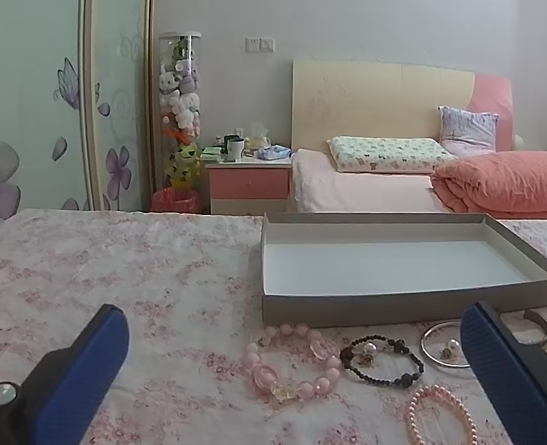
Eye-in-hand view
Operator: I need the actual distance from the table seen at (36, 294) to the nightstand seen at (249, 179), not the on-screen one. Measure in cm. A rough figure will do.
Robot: About 183 cm
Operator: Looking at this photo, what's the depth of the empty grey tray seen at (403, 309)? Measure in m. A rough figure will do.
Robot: About 0.34 m
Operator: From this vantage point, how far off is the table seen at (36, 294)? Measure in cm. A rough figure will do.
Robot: About 38 cm
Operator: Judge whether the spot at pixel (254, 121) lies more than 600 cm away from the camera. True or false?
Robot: False
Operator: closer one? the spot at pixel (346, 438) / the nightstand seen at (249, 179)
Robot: The spot at pixel (346, 438)
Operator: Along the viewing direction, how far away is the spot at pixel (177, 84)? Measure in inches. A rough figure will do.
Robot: About 84 in
